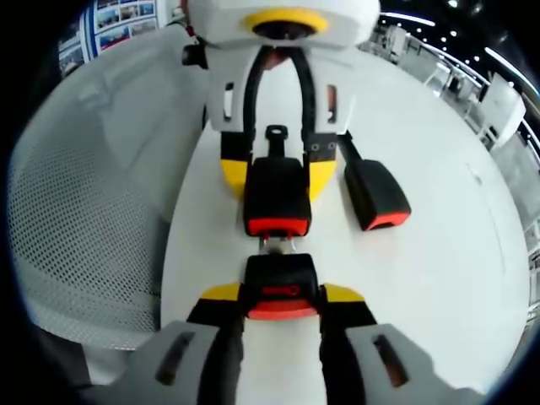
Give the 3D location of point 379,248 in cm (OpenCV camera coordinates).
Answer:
(9.6, 3.9, 14.4)

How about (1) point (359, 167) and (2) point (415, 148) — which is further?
(2) point (415, 148)

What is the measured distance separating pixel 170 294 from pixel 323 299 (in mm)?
121

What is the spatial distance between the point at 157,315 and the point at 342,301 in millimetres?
156

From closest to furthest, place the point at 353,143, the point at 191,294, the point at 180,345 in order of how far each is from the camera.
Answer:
1. the point at 180,345
2. the point at 191,294
3. the point at 353,143

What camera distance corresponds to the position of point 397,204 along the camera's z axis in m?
0.13

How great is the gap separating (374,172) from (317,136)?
79 millimetres

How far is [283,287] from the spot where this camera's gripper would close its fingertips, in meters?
0.02

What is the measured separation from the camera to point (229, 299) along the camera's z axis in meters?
0.08

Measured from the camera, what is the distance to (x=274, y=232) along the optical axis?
137 mm

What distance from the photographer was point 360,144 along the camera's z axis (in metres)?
0.22

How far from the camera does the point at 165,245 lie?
162mm

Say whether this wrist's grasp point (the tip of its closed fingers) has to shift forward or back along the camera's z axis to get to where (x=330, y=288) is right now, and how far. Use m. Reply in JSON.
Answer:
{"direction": "back", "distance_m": 0.031}

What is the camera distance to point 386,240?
5.80 inches

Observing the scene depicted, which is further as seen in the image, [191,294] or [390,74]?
[390,74]

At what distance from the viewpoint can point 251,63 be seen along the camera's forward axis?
0.08 m

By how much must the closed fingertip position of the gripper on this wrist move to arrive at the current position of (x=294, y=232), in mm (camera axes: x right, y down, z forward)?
(11, -42, 12)

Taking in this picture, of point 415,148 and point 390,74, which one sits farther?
point 390,74

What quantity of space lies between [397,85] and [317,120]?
71.5cm

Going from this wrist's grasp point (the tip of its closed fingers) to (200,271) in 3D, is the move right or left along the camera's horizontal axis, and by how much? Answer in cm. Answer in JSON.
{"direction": "left", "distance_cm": 6.6}

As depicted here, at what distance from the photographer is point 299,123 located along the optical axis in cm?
23.3

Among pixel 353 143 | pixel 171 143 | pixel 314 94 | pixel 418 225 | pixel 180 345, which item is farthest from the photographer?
pixel 353 143

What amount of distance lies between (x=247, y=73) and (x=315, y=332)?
0.603ft

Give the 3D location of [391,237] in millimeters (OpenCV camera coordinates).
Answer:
(114, 31, 149)

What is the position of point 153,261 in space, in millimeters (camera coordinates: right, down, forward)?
(-121, 55, 141)

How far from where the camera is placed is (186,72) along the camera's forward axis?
0.672 feet

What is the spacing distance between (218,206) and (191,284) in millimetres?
76
